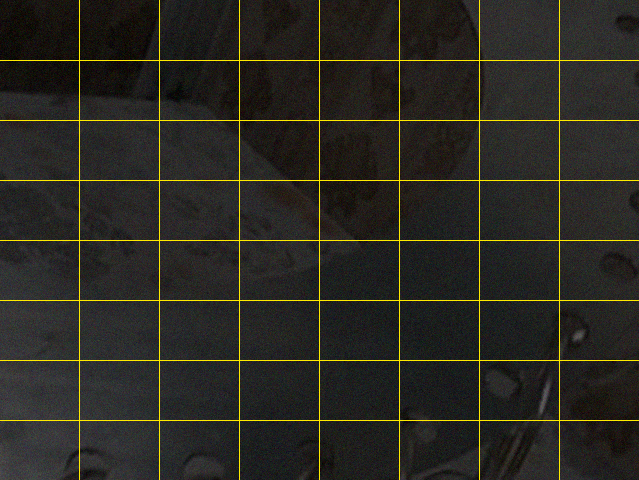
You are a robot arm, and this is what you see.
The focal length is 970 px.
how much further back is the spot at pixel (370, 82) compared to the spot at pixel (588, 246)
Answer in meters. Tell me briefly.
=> Something like 0.684 m.
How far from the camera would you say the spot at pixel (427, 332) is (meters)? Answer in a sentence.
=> I'd say 0.106 m.
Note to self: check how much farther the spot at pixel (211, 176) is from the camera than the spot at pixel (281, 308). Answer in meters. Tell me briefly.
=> By about 0.650 m.
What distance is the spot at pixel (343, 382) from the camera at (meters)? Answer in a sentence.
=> Its depth is about 0.100 m.
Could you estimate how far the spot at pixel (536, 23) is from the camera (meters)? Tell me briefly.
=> Looks like 0.143 m.
